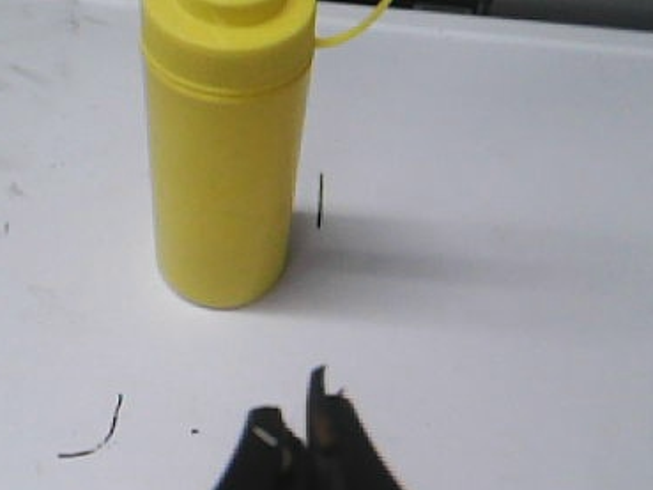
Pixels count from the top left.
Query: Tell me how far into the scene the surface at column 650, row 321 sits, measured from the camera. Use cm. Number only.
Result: 43.5
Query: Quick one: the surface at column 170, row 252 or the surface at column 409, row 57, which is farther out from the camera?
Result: surface at column 409, row 57
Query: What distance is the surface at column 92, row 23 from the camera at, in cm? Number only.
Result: 51.6
